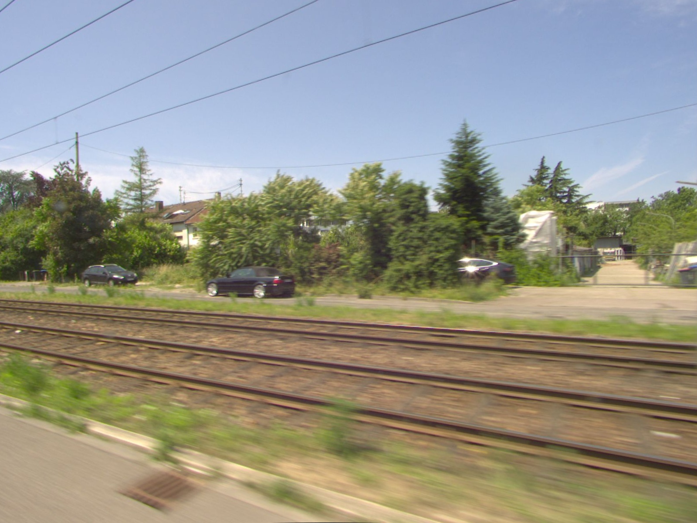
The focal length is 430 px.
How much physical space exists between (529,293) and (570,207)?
7075 cm

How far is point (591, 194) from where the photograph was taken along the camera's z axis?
78.4m

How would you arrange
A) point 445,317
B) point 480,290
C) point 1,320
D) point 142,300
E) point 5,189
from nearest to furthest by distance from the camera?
1. point 445,317
2. point 1,320
3. point 142,300
4. point 480,290
5. point 5,189

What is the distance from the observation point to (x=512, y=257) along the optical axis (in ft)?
74.0

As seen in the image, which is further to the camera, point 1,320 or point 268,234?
point 268,234

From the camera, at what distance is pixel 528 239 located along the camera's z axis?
27466 millimetres

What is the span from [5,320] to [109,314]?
8.17ft

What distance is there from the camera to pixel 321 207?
68.5ft

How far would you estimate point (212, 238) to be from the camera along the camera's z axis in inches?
905

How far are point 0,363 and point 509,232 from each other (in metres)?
24.5

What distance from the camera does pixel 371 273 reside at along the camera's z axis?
1984 centimetres

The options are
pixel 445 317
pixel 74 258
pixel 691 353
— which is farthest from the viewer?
pixel 74 258

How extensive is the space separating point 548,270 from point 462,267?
6298 mm

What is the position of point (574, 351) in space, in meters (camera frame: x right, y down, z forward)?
(3.88, 1.49, 7.57)

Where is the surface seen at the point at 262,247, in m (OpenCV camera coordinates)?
(-4.45, -0.69, 21.94)

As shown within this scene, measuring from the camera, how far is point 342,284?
64.1 feet

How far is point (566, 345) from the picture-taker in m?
7.85

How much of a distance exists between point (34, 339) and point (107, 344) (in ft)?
6.26

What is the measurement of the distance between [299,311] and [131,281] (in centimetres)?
2133

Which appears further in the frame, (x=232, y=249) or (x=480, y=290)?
(x=232, y=249)

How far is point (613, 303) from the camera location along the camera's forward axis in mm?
14866

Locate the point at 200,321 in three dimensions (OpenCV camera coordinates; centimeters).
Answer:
(-358, 139, 1016)

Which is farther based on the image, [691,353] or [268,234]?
[268,234]
